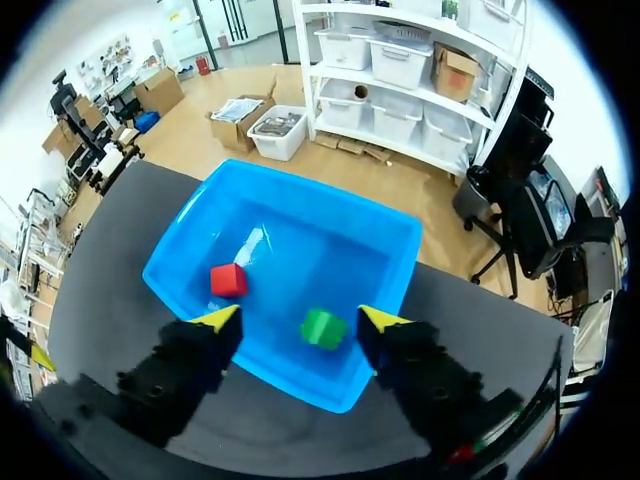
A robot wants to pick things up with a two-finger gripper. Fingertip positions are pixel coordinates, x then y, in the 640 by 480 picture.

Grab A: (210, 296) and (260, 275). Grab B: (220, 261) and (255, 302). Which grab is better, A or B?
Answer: B

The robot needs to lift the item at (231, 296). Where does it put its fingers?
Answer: [[225, 263], [250, 301]]

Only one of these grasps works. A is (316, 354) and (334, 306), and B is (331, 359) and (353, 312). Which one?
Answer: A

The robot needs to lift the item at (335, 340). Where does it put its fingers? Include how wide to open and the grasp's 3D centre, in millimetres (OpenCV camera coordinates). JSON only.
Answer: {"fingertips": [[312, 353], [334, 305]], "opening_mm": 52, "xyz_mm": [15, 92, 188]}

